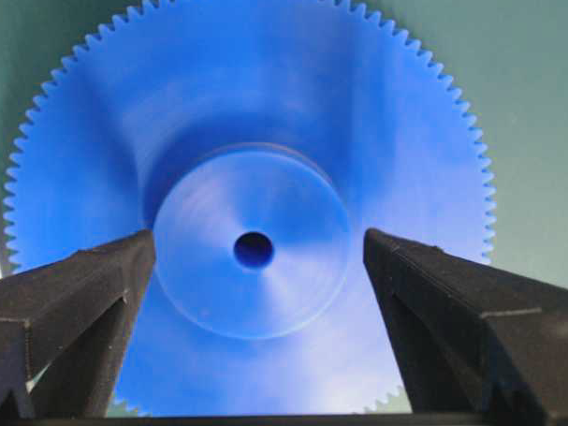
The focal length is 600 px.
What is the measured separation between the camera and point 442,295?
0.367 feet

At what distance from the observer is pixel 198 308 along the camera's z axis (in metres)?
0.20

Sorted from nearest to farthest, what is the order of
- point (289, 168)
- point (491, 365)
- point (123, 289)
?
point (491, 365) → point (123, 289) → point (289, 168)

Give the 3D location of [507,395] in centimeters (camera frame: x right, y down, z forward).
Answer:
(3.3, 2.7, 8.9)

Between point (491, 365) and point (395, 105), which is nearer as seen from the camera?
point (491, 365)

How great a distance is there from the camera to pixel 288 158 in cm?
18.6

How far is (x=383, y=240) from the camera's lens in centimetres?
15.0

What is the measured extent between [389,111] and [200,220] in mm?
70

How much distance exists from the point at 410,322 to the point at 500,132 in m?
0.10

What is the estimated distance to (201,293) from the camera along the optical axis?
0.644 feet

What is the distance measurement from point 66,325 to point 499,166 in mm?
158

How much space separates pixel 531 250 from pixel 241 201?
111 mm

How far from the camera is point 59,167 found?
0.19m

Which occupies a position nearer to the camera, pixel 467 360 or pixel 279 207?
pixel 467 360

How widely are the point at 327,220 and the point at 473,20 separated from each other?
3.20 inches

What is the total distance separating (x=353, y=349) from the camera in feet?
0.69

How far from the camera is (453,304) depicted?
10.7cm

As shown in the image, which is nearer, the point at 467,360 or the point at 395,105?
the point at 467,360

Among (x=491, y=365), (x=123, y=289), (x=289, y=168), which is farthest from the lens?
(x=289, y=168)

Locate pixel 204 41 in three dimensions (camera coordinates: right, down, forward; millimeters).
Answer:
(-25, -53, 184)

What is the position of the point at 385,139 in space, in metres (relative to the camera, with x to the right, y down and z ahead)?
(0.033, -0.024, 0.195)

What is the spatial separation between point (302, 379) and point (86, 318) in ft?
0.37

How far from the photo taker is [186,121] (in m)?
0.19
